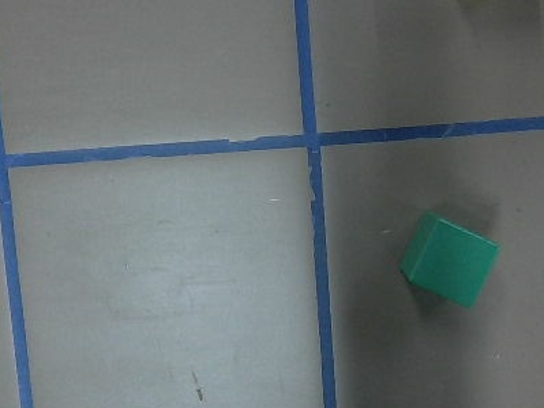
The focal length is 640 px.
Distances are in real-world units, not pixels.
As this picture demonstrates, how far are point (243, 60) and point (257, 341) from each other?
0.707 feet

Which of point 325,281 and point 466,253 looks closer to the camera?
point 466,253

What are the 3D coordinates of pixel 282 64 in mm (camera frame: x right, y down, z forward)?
(8, -101, 464)

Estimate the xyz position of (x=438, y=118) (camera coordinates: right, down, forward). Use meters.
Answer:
(0.123, -0.063, 0.465)

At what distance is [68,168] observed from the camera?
48.6cm

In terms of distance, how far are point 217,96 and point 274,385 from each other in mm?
229

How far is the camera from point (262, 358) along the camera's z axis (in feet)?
1.653

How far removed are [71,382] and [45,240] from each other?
11.6 centimetres

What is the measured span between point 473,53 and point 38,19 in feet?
1.035

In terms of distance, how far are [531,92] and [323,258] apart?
19.7 centimetres

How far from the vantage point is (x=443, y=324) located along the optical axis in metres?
0.491

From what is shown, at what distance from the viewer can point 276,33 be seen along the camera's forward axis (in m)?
0.460

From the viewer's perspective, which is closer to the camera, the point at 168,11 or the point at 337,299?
the point at 168,11

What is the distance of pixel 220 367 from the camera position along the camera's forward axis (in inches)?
19.96

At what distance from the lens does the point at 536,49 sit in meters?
0.451

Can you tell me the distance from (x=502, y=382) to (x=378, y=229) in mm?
159

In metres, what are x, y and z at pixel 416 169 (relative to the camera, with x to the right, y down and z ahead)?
(0.108, -0.025, 0.472)

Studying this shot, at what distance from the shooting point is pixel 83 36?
468 mm

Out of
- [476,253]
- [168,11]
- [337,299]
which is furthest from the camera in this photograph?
[337,299]

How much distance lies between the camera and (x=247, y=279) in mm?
494

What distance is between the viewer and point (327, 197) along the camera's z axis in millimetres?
479

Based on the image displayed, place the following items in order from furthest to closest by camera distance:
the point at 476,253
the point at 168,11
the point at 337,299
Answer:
1. the point at 337,299
2. the point at 168,11
3. the point at 476,253

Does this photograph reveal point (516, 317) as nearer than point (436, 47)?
No
